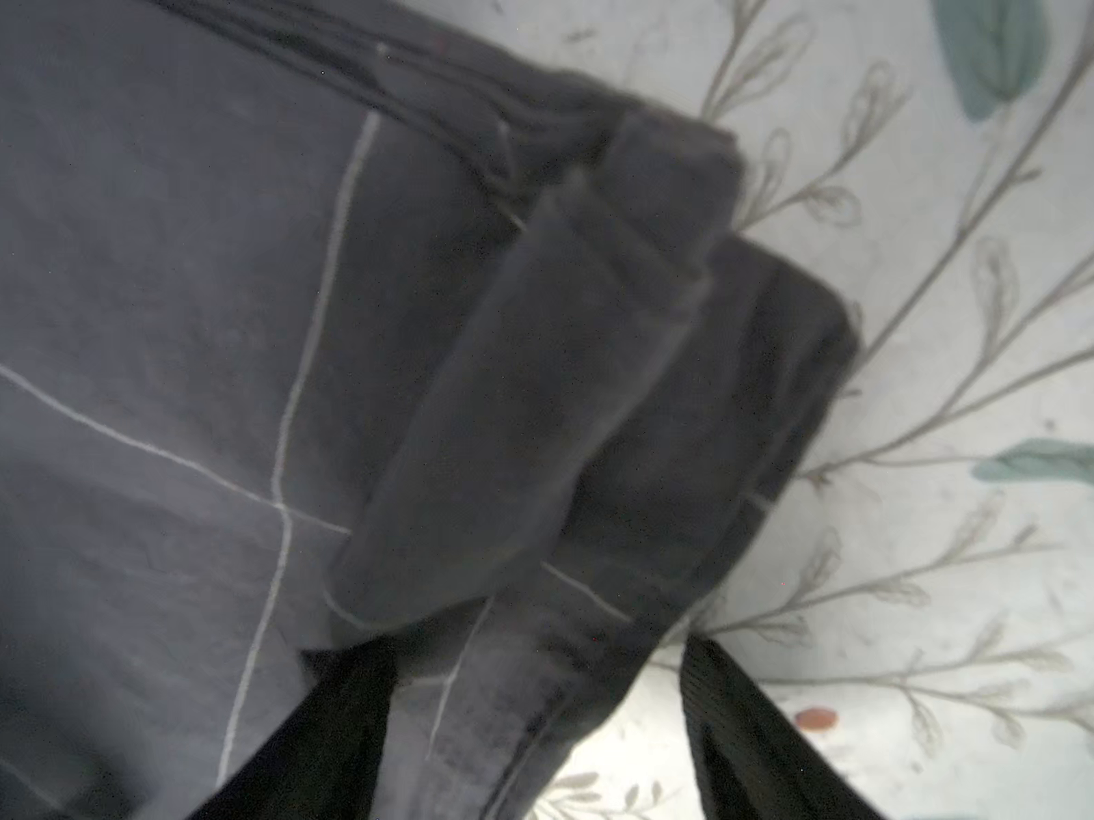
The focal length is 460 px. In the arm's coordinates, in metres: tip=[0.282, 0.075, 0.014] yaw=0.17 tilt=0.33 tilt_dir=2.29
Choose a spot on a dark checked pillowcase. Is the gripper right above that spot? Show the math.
Dark checked pillowcase: pixel (357, 354)
Where the gripper would land: (547, 650)
Gap right in the picture ≈ -0.034 m
Gap up in the picture ≈ 0.060 m
Picture right, in the arm's axes = (cos(yaw), sin(yaw)) = (cos(0.17), sin(0.17)) = (0.986, 0.169)
Picture up, in the arm's axes = (-sin(yaw), cos(yaw)) = (-0.169, 0.986)
Move = gap right × picture right + gap up × picture up = -0.034 × (0.986, 0.169) + 0.060 × (-0.169, 0.986) = (-0.044, 0.053) m
New position = tip + move = (0.282, 0.075) + (-0.044, 0.053) = (0.238, 0.128) m
Length of the move = √((-0.044)² + 0.053²) = 0.069 m
Lined up (within 0.02 m)? 0.069 ≥ 0.02, so no
